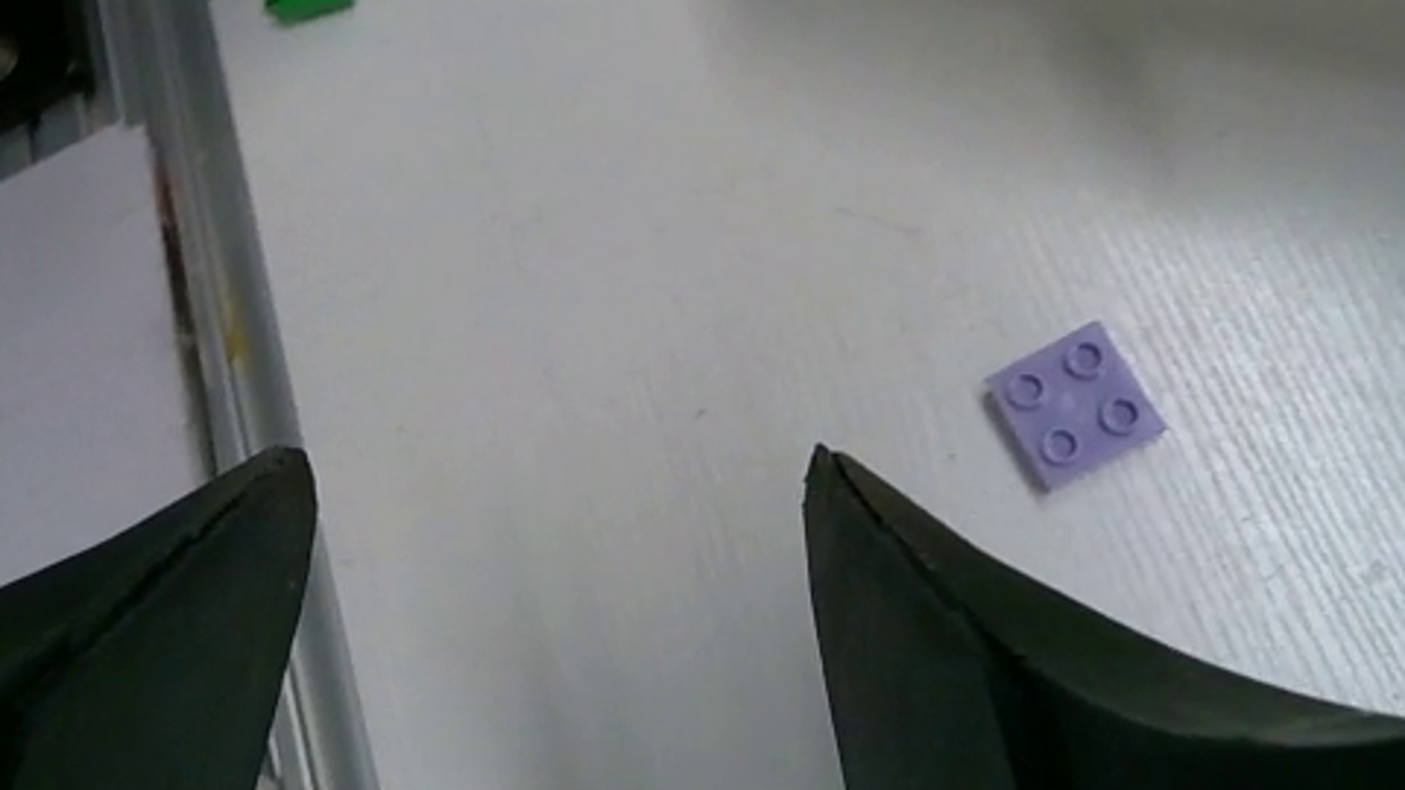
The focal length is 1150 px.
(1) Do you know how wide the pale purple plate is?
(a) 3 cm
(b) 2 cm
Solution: a
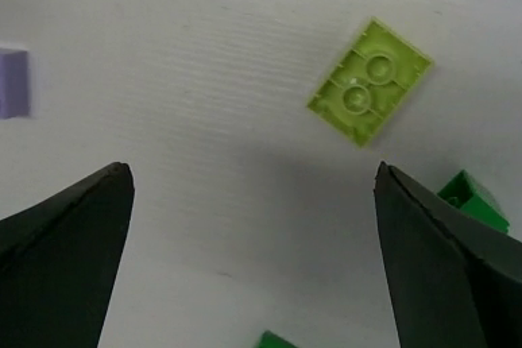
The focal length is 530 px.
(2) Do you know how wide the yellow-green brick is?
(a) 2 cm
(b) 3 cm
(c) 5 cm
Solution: b
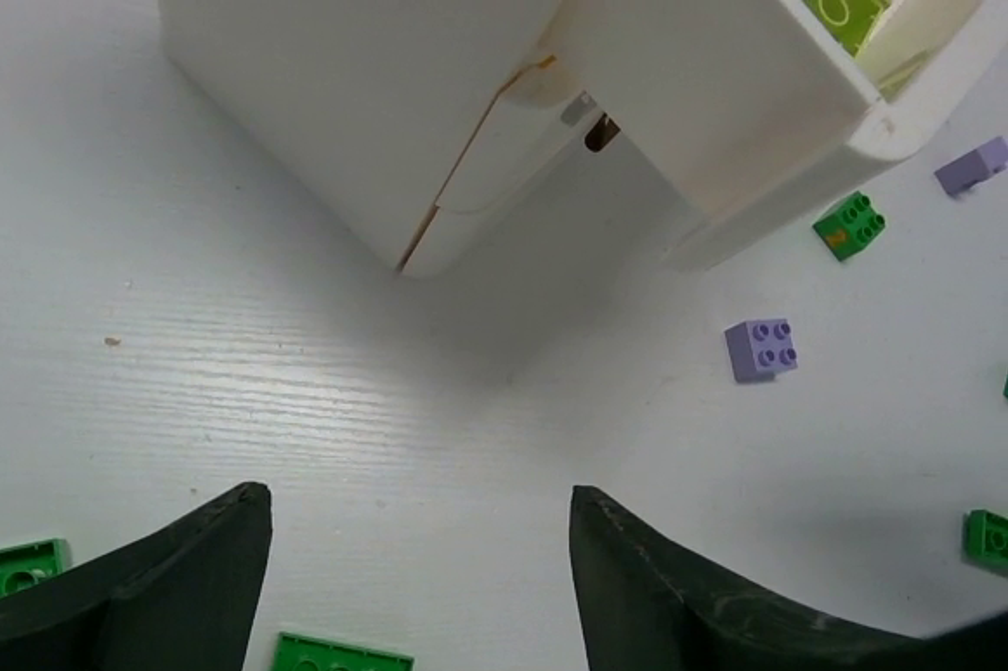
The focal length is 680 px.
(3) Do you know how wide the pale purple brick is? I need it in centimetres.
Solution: 4 cm
